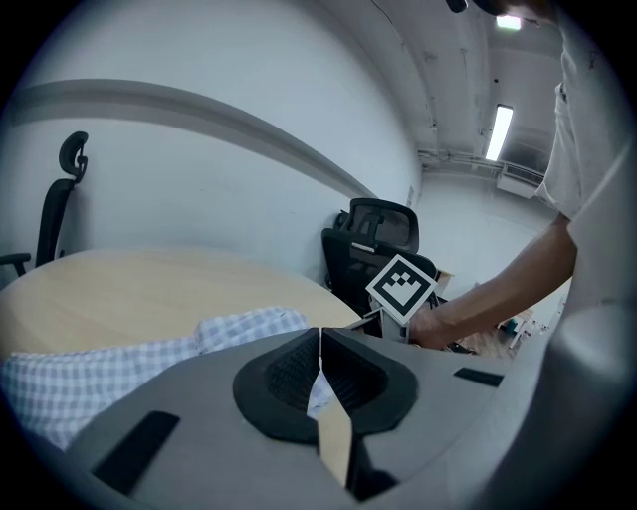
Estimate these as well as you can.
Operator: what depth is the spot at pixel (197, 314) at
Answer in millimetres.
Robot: Around 236 millimetres
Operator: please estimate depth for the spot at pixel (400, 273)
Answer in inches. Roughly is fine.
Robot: Around 7 inches
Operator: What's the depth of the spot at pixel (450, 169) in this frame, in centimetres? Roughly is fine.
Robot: Around 265 centimetres
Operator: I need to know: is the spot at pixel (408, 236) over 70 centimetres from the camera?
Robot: Nope
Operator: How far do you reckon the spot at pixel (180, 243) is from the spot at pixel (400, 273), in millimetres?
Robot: Around 1068 millimetres
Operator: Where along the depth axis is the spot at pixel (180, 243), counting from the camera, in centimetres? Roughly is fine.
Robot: Around 71 centimetres
